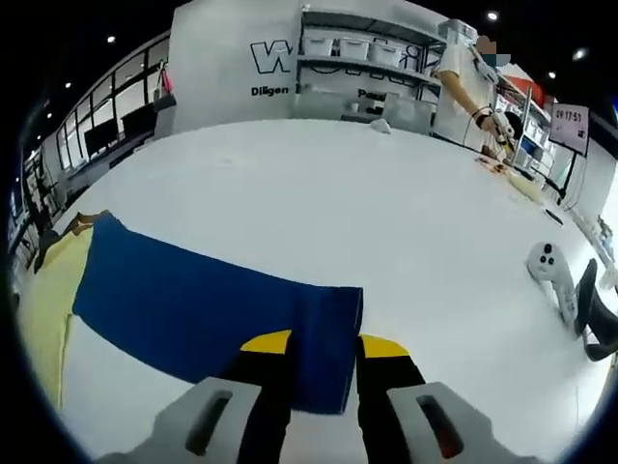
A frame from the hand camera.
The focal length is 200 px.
(1) Quick check: how far is the surface at (x=456, y=130) from the blue sleeve at pixel (x=212, y=309), in metres?
Solution: I get 1.167 metres.
(2) The surface at (x=400, y=147) to the surface at (x=242, y=225), how far, in metres?
Solution: My estimate is 0.499 metres.
(3) what depth is the blue sleeve at pixel (x=212, y=309) at
(in metres)
Solution: 0.129 metres from the camera.
(4) Camera-to-surface at (x=456, y=130) range, in metres?
Solution: Somewhere near 0.751 metres.
(5) Judge whether the surface at (x=480, y=344) lies more than 0.2 metres away from the camera.
Solution: No.
(6) Is the surface at (x=400, y=147) more remote from the camera than the surface at (x=242, y=225)?
Solution: Yes.
